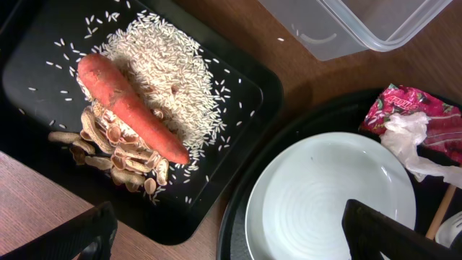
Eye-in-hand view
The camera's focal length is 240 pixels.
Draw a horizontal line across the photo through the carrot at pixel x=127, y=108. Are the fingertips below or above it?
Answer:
below
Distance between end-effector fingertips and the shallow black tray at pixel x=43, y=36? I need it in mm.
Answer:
259
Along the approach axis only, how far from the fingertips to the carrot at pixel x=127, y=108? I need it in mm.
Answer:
122
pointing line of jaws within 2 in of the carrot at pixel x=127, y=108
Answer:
no
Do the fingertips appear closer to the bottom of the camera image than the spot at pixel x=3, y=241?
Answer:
no
